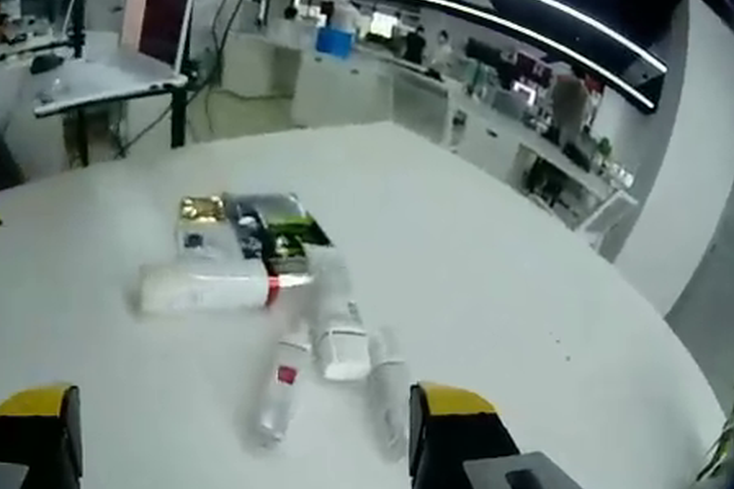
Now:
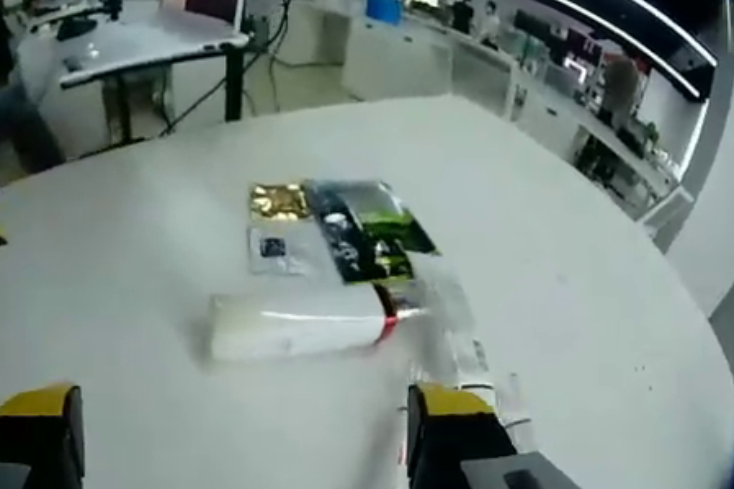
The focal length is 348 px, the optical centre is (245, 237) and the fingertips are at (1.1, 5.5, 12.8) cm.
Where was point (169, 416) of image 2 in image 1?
[109, 351]
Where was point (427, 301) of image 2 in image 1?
[313, 276]
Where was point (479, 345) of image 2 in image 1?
[354, 306]
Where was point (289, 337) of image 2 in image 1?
[197, 291]
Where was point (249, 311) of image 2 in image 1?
[168, 274]
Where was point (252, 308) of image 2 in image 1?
[170, 272]
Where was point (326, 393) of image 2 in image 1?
[229, 338]
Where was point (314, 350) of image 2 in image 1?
[219, 306]
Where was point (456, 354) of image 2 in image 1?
[332, 311]
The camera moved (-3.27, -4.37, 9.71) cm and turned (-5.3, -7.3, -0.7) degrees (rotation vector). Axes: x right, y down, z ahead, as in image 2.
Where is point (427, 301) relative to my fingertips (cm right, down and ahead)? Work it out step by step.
Match in image 1: (313, 276)
Lens distortion: too large to triangulate
Estimated depth: about 26.3 cm
Right of the camera: about 15.5 cm
Down from the camera: about 5.5 cm
From the fingertips = (right, down, depth) - fingertips = (15.5, 5.5, 26.3) - (1.1, 5.5, 12.8) = (14.4, 0.0, 13.5) cm
If I closed now, would that point be between the fingertips? no
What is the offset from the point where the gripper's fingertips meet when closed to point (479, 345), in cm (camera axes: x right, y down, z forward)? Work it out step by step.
Match in image 1: (354, 306)
Lens distortion: too large to triangulate
Estimated depth: about 20.8 cm
Right of the camera: about 17.6 cm
Down from the camera: about 8.1 cm
From the fingertips = (right, down, depth) - fingertips = (17.6, 8.1, 20.8) - (1.1, 5.5, 12.8) = (16.5, 2.6, 8.0) cm
If I closed now, would that point be between the fingertips? no
